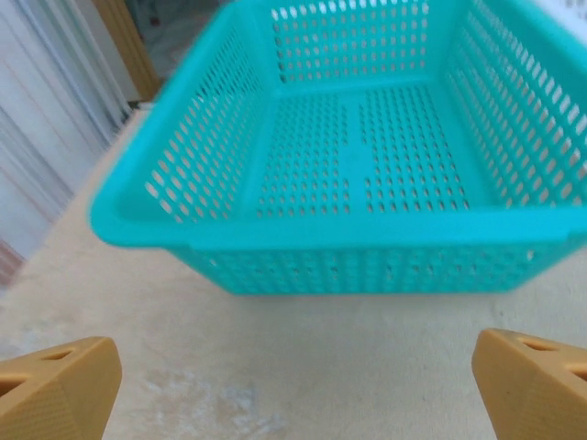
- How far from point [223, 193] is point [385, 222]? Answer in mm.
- 174 millimeters
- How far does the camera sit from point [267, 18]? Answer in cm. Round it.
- 39 centimeters
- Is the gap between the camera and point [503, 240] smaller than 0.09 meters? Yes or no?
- no
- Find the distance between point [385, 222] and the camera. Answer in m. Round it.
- 0.14 meters
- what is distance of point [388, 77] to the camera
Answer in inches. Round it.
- 16 inches
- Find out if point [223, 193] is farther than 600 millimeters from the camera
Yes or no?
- no
